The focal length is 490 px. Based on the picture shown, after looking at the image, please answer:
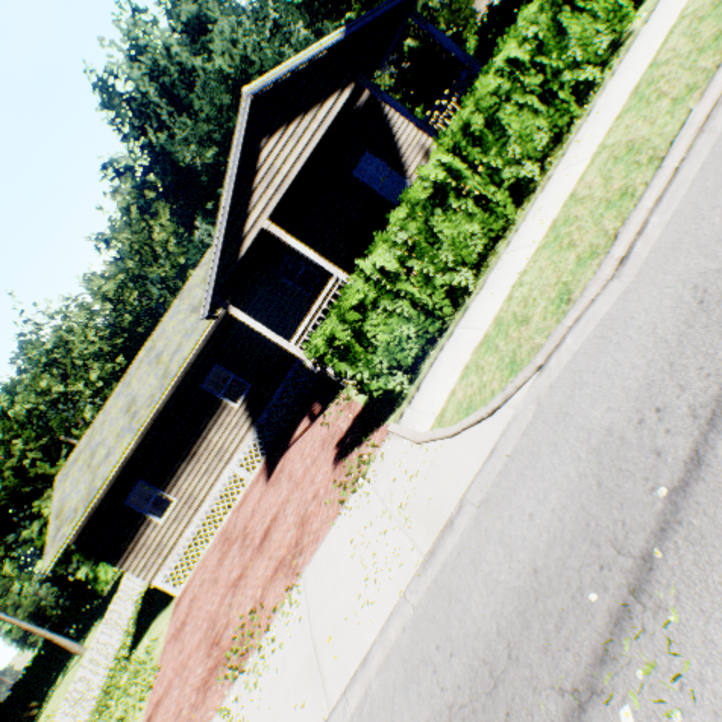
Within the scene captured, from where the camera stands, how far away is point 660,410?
4.31 meters

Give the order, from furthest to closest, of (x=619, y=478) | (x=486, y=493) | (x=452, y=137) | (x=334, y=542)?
1. (x=452, y=137)
2. (x=334, y=542)
3. (x=486, y=493)
4. (x=619, y=478)

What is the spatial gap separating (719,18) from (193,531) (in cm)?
1971

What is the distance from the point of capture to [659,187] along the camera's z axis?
19.9ft

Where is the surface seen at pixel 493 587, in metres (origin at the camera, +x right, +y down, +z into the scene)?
(1.25, 2.15, 4.84)

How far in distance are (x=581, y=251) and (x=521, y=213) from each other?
344 centimetres

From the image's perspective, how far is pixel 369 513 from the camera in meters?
8.02

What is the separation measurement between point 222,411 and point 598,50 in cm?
1541

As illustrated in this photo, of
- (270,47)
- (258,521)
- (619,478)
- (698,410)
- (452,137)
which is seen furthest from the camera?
(270,47)

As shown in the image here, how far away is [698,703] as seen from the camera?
9.85ft

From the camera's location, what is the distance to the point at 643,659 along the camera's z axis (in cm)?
336

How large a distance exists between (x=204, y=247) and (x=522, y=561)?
170ft

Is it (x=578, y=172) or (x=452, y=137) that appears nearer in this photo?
(x=578, y=172)

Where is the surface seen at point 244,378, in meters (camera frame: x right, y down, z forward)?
(-4.42, 0.62, 18.19)

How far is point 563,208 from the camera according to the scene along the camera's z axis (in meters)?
7.96

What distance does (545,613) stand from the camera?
4198 millimetres

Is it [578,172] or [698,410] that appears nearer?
[698,410]

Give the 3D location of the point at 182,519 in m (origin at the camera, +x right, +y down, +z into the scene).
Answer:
(-6.67, 5.85, 18.11)

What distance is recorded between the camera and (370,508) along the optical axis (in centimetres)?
807

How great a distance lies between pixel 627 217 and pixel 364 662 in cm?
630

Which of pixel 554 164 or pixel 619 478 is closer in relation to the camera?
pixel 619 478

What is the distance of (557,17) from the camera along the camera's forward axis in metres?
9.59

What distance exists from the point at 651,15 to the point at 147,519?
20.3 m
